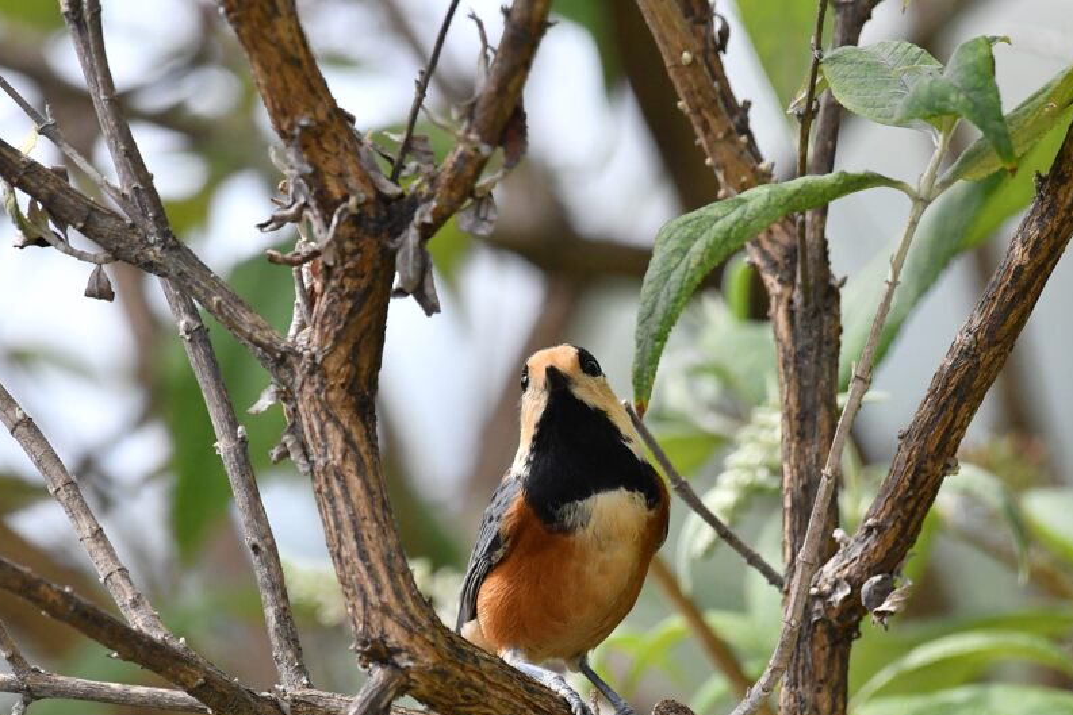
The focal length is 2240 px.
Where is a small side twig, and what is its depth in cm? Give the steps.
Pixel: (698, 503)
Opposite edges: (621, 402), (777, 588)
Size in the image = √((777 − 621)² + (588 − 402)²) = 243 px
Real size ≈ 6.2 cm
Distance from the camera = focal length × real size ÷ size in the image = 2240 × 6.2 ÷ 243 = 57.2 cm
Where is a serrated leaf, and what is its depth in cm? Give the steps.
Pixel: (715, 245)
Opposite edges: (632, 369), (878, 173)
Size in the image = √((878 − 632)² + (369 − 173)²) = 315 px
Real size ≈ 7.1 cm
Distance from the camera = focal length × real size ÷ size in the image = 2240 × 7.1 ÷ 315 = 50.5 cm
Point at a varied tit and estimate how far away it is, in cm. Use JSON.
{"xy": [566, 529], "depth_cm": 61.3}
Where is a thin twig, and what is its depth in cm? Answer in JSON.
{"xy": [828, 472], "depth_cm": 51.6}
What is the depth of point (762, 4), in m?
0.640
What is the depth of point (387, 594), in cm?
47.6
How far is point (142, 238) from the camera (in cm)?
49.0
